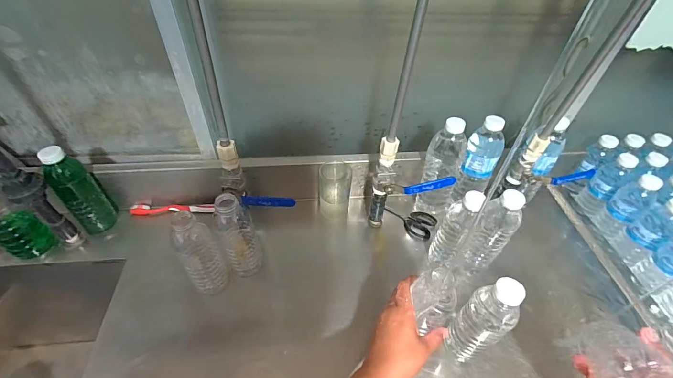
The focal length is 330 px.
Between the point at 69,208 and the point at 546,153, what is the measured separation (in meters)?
0.852

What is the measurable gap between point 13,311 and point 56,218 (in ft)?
1.818

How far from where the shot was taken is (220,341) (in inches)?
19.98

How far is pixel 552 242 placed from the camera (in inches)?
26.05

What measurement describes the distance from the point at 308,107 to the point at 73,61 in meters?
0.424

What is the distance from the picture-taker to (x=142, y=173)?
635mm

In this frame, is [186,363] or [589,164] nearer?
[186,363]

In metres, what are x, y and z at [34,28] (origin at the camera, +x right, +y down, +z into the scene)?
(-0.498, -0.265, 0.550)

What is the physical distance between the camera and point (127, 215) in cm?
65.8

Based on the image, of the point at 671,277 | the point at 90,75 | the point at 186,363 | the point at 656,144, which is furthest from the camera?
the point at 656,144

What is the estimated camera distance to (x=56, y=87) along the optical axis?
618 mm

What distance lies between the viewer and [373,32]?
73.2cm

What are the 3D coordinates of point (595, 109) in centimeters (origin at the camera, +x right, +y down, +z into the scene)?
(50.9, -15.7, 65.5)

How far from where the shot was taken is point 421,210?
0.681m

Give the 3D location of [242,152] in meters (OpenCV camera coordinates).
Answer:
(-0.206, -0.080, 0.727)

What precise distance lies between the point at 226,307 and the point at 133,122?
434 mm

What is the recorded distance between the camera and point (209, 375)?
1.545 ft

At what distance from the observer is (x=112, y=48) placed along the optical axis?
1.939ft

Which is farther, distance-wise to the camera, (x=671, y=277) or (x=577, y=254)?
(x=577, y=254)

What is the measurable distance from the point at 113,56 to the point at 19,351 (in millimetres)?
786

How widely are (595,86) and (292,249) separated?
63.7 centimetres

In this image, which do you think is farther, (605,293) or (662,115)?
(662,115)

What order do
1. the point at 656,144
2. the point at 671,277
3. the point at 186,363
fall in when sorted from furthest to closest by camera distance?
the point at 656,144 > the point at 671,277 > the point at 186,363
